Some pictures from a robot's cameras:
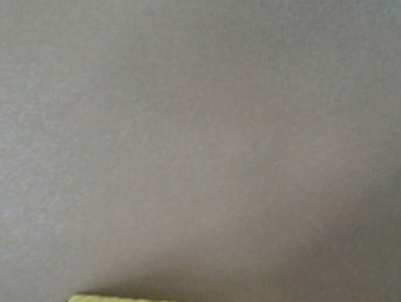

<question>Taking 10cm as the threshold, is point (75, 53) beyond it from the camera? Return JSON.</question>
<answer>{"answer": true}</answer>
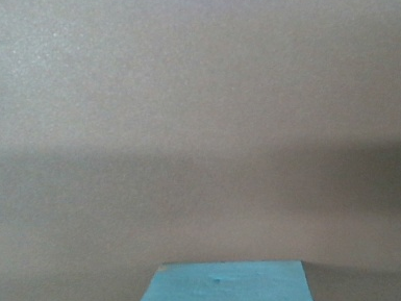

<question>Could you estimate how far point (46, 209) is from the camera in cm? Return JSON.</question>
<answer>{"answer_cm": 17.9}</answer>
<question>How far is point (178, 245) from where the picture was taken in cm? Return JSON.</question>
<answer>{"answer_cm": 17.3}</answer>
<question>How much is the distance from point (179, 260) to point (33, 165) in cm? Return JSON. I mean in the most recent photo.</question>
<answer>{"answer_cm": 7.2}</answer>
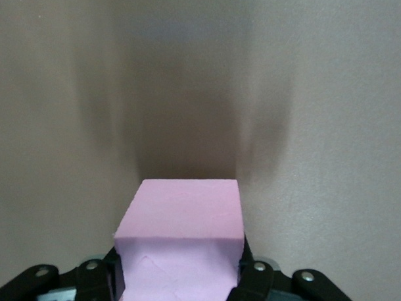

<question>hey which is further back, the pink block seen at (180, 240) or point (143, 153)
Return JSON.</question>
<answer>{"answer": "point (143, 153)"}</answer>
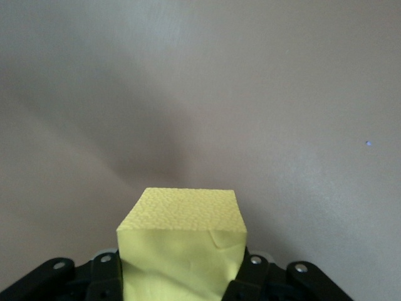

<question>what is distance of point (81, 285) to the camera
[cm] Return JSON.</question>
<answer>{"answer_cm": 10.4}</answer>
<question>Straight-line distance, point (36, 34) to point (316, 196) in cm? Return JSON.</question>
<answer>{"answer_cm": 34.3}</answer>
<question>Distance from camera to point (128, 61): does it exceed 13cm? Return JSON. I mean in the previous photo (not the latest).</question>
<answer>{"answer": true}</answer>
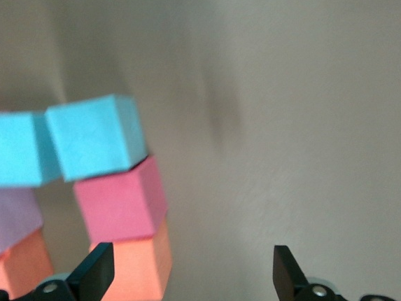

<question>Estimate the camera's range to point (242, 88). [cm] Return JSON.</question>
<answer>{"answer_cm": 26.7}</answer>
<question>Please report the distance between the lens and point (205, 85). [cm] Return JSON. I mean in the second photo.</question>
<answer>{"answer_cm": 16.5}</answer>
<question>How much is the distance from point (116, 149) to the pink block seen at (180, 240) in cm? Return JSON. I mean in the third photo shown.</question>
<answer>{"answer_cm": 10.1}</answer>
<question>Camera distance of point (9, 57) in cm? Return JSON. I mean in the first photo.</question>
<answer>{"answer_cm": 15.9}</answer>
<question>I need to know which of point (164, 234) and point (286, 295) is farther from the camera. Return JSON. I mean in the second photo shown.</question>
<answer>{"answer": "point (164, 234)"}</answer>
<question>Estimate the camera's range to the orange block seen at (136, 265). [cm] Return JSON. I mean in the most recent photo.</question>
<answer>{"answer_cm": 24.5}</answer>
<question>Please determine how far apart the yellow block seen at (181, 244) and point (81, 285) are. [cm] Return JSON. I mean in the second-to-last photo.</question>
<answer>{"answer_cm": 4.7}</answer>
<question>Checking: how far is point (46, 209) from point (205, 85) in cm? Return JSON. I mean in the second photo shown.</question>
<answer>{"answer_cm": 8.6}</answer>
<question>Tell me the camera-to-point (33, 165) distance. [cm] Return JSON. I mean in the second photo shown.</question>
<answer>{"answer_cm": 17.7}</answer>
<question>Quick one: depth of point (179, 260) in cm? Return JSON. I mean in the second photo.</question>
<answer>{"answer_cm": 17.4}</answer>
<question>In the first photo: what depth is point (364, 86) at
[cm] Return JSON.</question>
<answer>{"answer_cm": 15.9}</answer>
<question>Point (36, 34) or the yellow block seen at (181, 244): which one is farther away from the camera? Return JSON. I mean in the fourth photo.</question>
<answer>{"answer": "point (36, 34)"}</answer>
